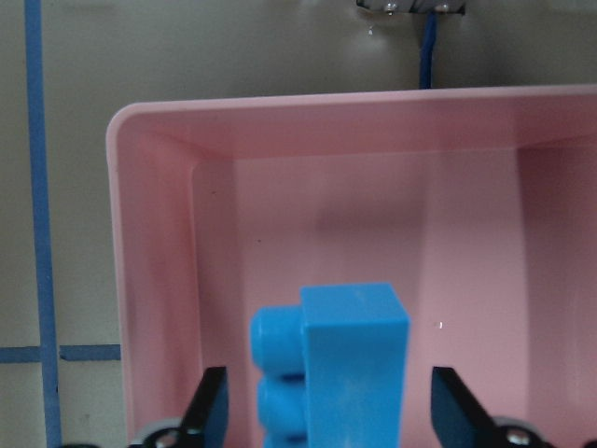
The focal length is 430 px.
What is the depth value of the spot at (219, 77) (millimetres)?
290 mm.
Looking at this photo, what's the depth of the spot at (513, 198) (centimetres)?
29.3 cm.
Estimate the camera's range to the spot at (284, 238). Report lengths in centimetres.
28.9 cm.
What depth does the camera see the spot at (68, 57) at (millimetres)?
288 mm.
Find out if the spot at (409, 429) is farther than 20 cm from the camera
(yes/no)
Yes.
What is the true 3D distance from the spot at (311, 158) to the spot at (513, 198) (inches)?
5.5 in.
